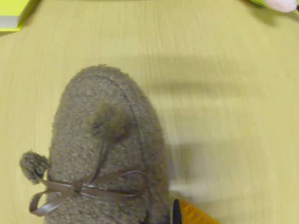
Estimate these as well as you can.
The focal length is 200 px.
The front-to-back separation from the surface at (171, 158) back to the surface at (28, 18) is 0.079 m.
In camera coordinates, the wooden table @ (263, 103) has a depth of 0.197 m.
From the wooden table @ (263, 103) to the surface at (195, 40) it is 0.120 m.
